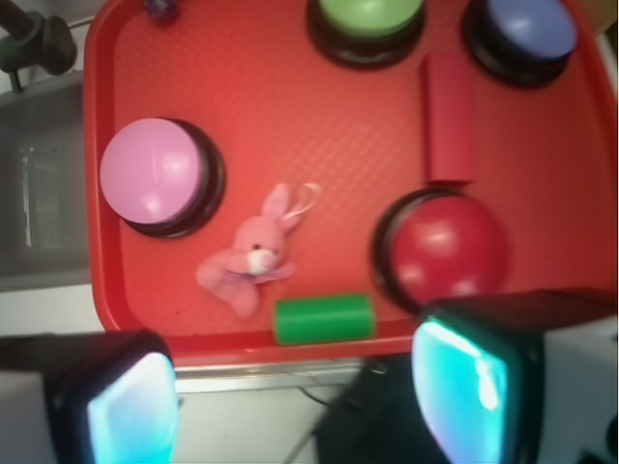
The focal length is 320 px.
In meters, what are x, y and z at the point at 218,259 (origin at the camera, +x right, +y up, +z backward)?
(-0.047, -0.014, -0.199)

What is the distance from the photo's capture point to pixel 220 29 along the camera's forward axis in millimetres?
238

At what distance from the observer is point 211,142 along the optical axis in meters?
0.225

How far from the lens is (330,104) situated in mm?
228

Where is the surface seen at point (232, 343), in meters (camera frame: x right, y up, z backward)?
(-0.042, -0.073, -0.217)

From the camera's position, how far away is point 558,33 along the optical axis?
0.621 ft

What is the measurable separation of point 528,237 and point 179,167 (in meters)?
0.240

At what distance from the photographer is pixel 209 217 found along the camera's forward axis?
22.7 centimetres

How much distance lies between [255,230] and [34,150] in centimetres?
22.4

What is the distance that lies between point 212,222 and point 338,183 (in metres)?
0.094

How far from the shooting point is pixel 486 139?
0.217m

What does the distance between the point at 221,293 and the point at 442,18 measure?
0.834 ft

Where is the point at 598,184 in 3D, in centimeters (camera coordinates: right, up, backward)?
(22.1, 3.8, -21.0)

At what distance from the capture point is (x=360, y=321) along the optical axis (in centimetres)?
19.5

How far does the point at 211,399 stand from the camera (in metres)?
0.235

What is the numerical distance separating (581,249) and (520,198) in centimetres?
5.8

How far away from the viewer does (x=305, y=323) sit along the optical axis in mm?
198

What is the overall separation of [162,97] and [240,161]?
82mm
